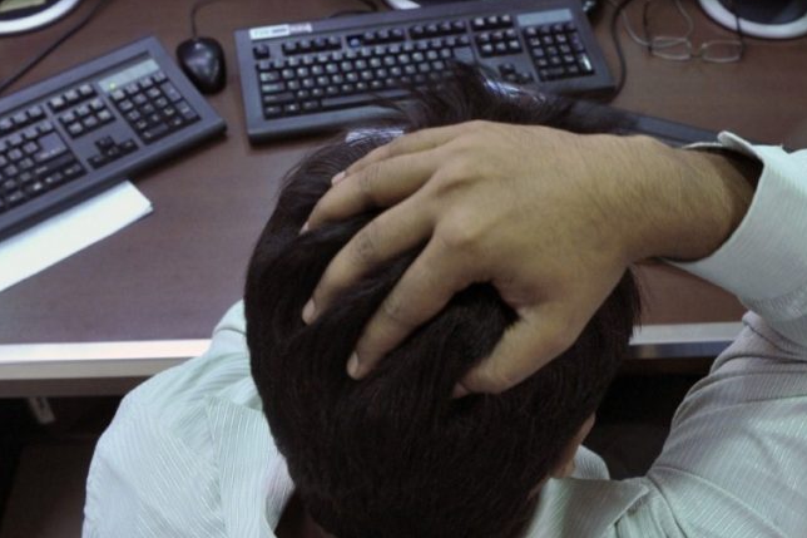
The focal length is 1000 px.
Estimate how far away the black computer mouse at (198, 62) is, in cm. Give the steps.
Edges: (202, 35), (202, 94)
True span ~ 8.3 cm
Span in the image = 94 - 35 = 59 px
Depth = focal length * true span / span in the image = 1000 * 8.3 / 59 = 140.7 cm
